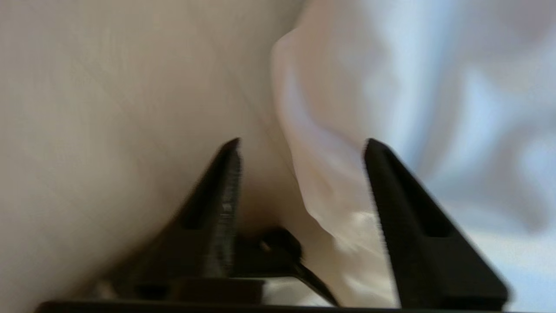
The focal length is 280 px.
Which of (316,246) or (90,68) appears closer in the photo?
(90,68)

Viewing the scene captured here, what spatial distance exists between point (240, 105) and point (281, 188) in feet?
0.79

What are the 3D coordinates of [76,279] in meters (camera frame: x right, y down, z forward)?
(-0.469, 0.278, 0.649)

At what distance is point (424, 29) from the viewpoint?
12.7 cm

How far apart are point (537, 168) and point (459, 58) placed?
5.6 centimetres

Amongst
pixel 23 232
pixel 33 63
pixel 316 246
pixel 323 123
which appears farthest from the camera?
pixel 316 246

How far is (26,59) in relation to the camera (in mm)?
456

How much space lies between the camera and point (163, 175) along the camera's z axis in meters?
0.61

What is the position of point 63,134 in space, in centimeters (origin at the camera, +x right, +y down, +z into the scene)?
(-39.6, -4.6, 51.7)

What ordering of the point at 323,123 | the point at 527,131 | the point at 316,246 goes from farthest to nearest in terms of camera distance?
the point at 316,246, the point at 323,123, the point at 527,131

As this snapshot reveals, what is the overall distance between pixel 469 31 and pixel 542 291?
0.14 meters

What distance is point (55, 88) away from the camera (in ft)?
1.59

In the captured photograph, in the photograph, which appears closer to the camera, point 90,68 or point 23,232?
point 90,68

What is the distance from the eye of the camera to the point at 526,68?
10.8 cm

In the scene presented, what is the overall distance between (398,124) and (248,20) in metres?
0.47

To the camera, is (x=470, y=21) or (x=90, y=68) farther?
(x=90, y=68)

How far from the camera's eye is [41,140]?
0.51m

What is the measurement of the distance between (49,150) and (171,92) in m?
0.25

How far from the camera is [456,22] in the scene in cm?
12.0

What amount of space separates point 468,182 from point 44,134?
63.8 centimetres

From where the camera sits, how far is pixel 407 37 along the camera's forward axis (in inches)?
5.07

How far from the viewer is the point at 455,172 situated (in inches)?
5.14

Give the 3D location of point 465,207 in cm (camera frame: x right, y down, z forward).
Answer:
(9.1, 2.4, 13.9)
